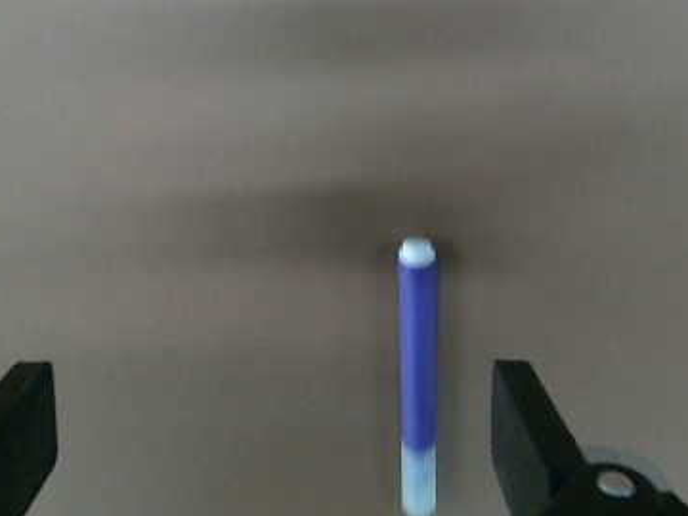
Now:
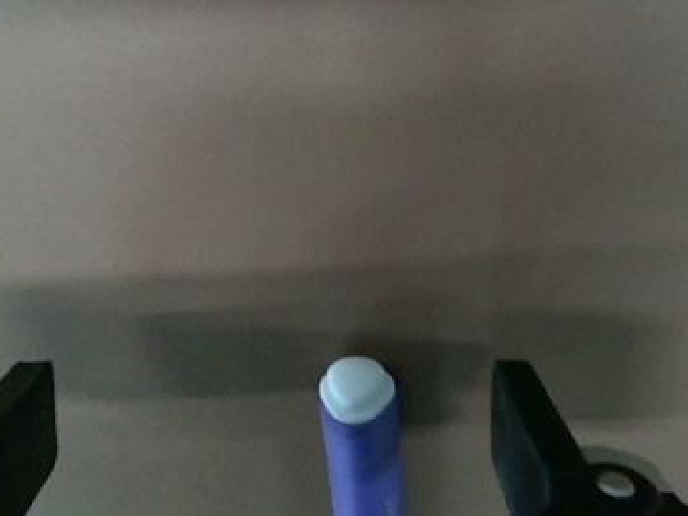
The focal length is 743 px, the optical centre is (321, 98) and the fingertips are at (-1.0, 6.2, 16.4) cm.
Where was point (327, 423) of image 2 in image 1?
[401, 270]
